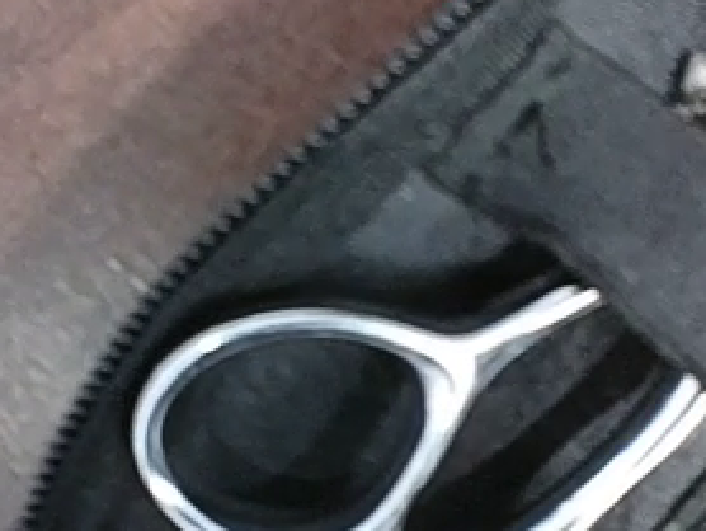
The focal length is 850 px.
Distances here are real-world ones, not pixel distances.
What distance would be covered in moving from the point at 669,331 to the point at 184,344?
2.06 inches

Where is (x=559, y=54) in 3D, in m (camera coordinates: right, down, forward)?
(0.021, -0.022, 0.085)

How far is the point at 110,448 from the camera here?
9.8 centimetres

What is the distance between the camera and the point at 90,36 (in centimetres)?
9.8

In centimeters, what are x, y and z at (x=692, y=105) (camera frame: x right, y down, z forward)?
(3.7, -1.8, 8.7)

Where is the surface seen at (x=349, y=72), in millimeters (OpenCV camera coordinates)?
(0, -22, 97)

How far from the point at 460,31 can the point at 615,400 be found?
4.3 centimetres

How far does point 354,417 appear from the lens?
0.314 ft

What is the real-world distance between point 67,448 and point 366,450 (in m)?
0.038

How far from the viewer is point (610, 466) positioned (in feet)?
0.293

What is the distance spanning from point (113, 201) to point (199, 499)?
0.037 m

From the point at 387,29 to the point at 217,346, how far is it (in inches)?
1.61

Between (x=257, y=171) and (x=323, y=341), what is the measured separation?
0.021 m

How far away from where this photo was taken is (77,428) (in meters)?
0.101

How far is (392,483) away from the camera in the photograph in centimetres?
9.0

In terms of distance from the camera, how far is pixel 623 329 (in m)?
0.090

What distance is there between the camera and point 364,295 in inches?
3.62

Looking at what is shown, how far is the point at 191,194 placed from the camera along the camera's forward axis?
0.099 m
